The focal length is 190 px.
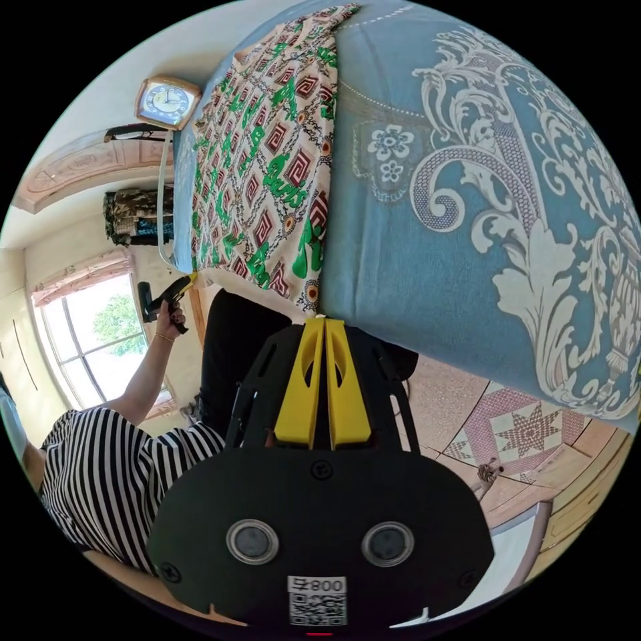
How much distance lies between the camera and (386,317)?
0.136 m

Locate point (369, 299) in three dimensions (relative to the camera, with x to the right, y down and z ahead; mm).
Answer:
(39, -21, 141)

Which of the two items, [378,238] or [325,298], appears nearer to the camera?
[378,238]

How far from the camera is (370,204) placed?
11.8cm

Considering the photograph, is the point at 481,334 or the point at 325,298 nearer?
the point at 481,334

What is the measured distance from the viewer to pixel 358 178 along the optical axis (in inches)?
4.60

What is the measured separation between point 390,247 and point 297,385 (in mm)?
107

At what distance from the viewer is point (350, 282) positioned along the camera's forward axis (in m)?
0.149

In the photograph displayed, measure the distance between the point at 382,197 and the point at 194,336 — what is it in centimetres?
416.0

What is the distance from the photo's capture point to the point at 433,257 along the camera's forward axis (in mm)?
101

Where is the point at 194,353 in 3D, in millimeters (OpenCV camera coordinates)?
(-2649, 579, 3454)

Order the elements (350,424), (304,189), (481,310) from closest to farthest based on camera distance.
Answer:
(350,424), (481,310), (304,189)

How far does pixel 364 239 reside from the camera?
5.10 inches

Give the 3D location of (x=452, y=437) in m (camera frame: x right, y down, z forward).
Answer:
(0.548, 0.455, 0.575)

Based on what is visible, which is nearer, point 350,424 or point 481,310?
point 350,424

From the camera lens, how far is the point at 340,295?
159 millimetres

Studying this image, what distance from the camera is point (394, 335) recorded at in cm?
13.6

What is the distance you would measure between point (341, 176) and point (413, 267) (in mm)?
96

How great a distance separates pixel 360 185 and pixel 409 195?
0.133 feet

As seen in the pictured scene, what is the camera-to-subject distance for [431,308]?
11.1 centimetres

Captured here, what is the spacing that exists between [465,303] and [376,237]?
7.6 cm

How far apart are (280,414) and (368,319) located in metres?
0.105

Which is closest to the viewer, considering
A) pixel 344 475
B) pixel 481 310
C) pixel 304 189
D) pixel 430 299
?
pixel 344 475
